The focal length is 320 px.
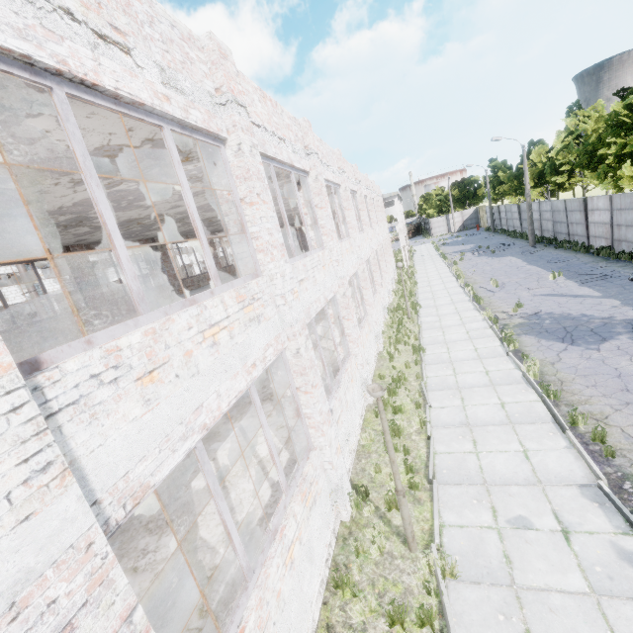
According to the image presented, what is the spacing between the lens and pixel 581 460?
6.60 metres

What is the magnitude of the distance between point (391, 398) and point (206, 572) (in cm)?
688

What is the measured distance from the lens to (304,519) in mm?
5223

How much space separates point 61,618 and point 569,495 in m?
7.73

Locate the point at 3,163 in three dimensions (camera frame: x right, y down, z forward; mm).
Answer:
(-4486, -2190, 4535)

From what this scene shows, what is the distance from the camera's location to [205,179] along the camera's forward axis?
8109 mm

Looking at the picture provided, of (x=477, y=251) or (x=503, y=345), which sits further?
(x=477, y=251)

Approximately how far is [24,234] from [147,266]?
109 ft

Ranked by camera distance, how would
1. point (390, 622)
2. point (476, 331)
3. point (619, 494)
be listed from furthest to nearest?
point (476, 331), point (619, 494), point (390, 622)

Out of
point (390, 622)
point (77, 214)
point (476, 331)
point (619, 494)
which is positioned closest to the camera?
point (390, 622)

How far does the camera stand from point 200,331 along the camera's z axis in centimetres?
362

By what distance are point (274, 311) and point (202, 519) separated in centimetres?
436

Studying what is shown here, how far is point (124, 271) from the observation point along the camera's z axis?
9.79ft

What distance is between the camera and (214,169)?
5.19 meters

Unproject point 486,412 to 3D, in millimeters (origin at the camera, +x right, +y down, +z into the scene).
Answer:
(4752, 2702, 8867)

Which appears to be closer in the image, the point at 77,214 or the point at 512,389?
the point at 77,214

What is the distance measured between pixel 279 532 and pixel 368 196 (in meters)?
20.7

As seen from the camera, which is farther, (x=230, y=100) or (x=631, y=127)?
(x=631, y=127)

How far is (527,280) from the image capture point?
65.1 ft

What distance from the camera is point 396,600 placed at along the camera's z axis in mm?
5078

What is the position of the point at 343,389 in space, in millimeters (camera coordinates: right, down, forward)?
(738, 1972, 8586)

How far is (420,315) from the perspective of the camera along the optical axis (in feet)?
61.1

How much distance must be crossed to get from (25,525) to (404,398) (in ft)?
33.2
